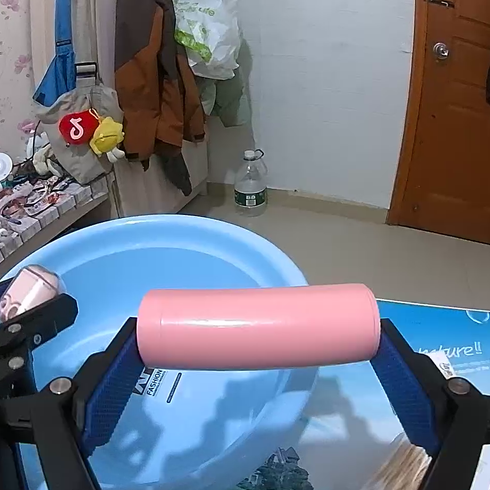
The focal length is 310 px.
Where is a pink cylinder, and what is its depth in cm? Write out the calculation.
Location: (313, 325)
Endpoints: (257, 288), (259, 369)
Size in the image = √((259 - 257)² + (369 - 288)²) = 81 px
Real size ≈ 2.9 cm
Depth = focal length × real size / size in the image = 310 × 2.9 / 81 = 11.1 cm
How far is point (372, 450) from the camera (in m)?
0.185
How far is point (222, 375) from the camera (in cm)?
24.8
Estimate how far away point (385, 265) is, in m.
1.269
